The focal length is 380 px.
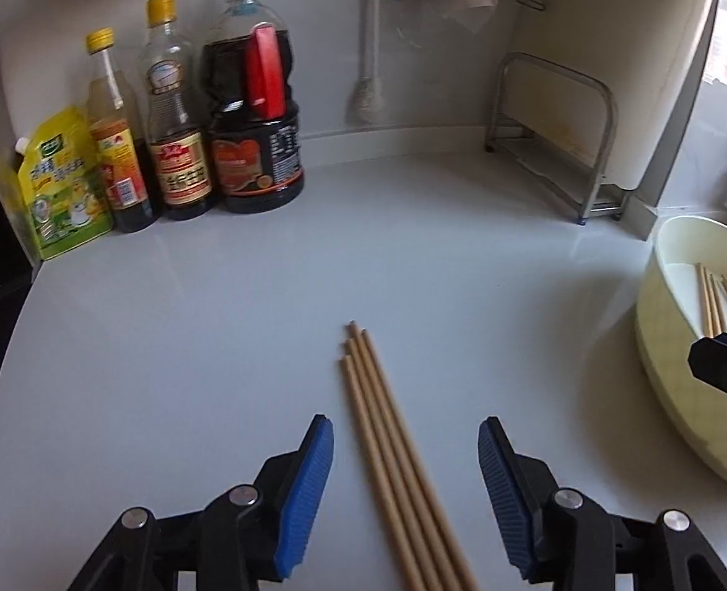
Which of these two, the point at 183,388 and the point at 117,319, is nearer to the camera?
the point at 183,388

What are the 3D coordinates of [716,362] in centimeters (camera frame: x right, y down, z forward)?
(14.6, 2.4, 10.5)

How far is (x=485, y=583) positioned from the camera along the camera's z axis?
14.8cm

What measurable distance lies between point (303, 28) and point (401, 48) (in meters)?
0.13

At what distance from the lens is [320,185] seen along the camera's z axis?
451 mm

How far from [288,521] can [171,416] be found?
0.655 ft

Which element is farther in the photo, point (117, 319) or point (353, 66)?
point (353, 66)

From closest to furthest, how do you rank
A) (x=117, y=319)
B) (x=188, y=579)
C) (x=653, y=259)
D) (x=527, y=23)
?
1. (x=188, y=579)
2. (x=653, y=259)
3. (x=117, y=319)
4. (x=527, y=23)

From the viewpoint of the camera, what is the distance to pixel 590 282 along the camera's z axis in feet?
1.04

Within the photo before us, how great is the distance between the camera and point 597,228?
389 mm

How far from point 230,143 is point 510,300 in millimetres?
310

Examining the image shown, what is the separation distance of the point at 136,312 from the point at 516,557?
0.34m

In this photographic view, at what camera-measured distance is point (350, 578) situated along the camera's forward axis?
0.511ft

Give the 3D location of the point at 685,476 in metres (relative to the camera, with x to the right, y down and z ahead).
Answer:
(0.224, 0.124, 0.170)

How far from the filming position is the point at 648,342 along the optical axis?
0.22 meters

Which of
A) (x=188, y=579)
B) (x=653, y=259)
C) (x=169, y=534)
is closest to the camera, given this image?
(x=169, y=534)

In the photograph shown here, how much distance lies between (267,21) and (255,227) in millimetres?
218

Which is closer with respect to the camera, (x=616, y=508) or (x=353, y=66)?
(x=616, y=508)

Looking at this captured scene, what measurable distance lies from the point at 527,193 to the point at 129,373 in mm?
476

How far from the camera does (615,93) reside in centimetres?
29.1

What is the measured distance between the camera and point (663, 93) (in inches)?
9.70

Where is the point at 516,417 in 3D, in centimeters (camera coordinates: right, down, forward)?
(9.9, 7.8, 22.2)

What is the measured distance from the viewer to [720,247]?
27.5cm
